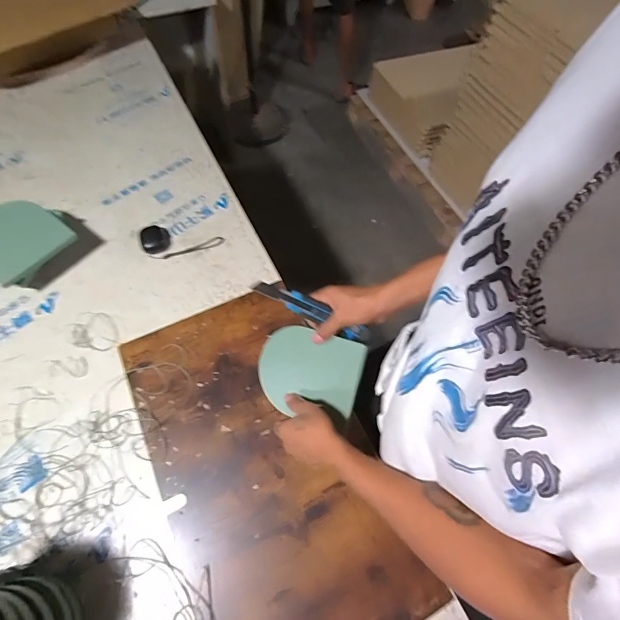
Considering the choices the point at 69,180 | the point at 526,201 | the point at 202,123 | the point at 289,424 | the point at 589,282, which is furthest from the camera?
the point at 202,123

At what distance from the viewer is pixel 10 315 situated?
0.669 meters

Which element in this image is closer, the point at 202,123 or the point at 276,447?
the point at 276,447

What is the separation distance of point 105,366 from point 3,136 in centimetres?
69.4

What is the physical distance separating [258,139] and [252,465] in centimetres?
199.0

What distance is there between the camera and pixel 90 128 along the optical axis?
0.927m

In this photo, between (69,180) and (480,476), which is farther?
(69,180)

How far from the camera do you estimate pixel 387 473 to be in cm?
43.1

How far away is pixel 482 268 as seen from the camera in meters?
0.257

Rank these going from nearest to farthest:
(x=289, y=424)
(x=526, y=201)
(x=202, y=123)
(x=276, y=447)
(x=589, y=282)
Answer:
(x=589, y=282)
(x=526, y=201)
(x=289, y=424)
(x=276, y=447)
(x=202, y=123)

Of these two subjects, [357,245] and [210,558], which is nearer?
[210,558]

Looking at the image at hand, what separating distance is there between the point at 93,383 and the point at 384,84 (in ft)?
7.111

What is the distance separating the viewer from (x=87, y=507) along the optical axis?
53.4 cm

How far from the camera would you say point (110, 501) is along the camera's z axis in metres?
0.540

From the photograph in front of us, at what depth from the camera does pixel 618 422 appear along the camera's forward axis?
165mm

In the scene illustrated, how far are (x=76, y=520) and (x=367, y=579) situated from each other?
423mm

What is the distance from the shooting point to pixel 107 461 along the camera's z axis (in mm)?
563

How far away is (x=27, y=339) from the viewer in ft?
2.114

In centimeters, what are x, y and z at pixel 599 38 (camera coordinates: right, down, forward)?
(18.8, -17.6, 23.5)

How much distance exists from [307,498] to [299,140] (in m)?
2.155

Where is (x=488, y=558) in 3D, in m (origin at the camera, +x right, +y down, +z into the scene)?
(0.159, 0.221, 0.322)

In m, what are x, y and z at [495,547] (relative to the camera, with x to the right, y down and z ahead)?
(0.169, 0.215, 0.328)

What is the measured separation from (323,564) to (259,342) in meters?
0.354
